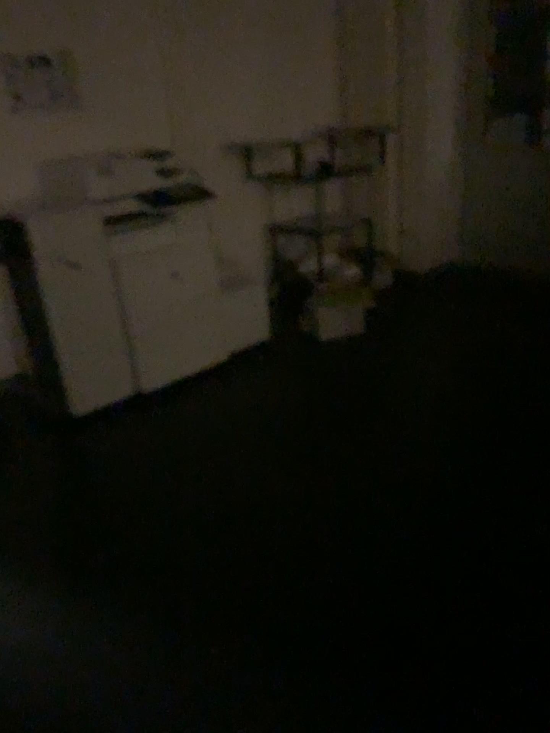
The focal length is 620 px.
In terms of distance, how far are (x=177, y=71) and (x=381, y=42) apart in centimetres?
145

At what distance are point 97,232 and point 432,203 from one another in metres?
2.67

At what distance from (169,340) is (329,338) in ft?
3.37

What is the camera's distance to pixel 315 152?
4551 millimetres

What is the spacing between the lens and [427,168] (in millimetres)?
4438

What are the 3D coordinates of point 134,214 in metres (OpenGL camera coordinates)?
(-0.68, 0.71, -3.06)

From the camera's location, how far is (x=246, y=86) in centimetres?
415

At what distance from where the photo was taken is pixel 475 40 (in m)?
4.29

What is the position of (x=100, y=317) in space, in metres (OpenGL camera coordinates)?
(-0.84, 0.20, -3.01)

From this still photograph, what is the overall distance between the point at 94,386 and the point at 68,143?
1373 mm

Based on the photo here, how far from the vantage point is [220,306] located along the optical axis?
3.50 meters

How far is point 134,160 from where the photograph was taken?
11.2 feet

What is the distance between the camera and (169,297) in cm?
321

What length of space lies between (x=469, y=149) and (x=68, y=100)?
287 cm

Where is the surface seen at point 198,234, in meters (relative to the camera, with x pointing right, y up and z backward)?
(-0.40, 0.64, -3.24)

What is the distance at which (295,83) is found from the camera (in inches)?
174

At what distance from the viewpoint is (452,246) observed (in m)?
4.98

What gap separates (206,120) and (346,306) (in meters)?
1.51
